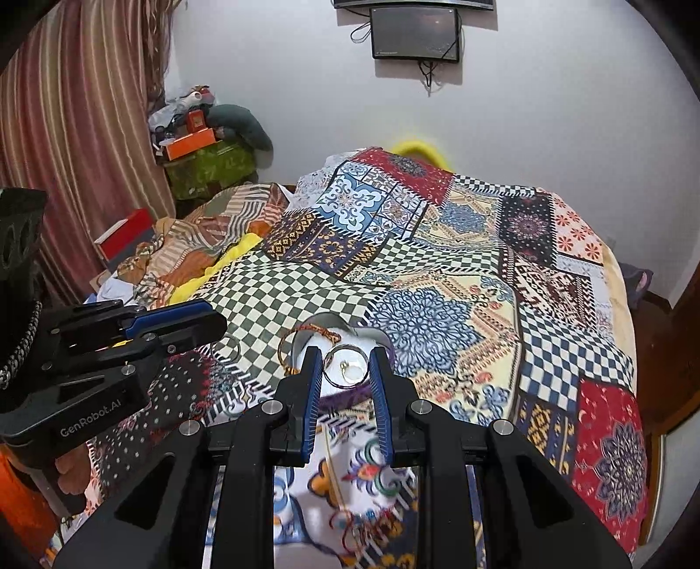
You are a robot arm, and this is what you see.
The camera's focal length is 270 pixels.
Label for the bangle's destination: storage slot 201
Work out which of the white heart-shaped tray at (357,335) and point (131,281) is closer to the camera. Reply in plain English.
=> Of the white heart-shaped tray at (357,335) and point (131,281), the lower depth value goes to the white heart-shaped tray at (357,335).
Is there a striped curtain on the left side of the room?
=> Yes, a striped curtain hangs on the left side.
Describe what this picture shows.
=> A gripper with blue-lined jaws holds a shiny hoop above a container on a bed covered with a colourful patchwork-patterned sheet, in a room with a striped curtain and a pale wall.
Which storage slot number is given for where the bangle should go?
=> The bangle should go in storage slot 201.
How much farther away does point (485,275) sit than point (464,450)? Roughly is fine. Reply in plain English.
=> Point (485,275) is farther from the camera than point (464,450) by 10 inches.
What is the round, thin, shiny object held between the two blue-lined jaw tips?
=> It is a metal ring-shaped piece that looks like a bangle.
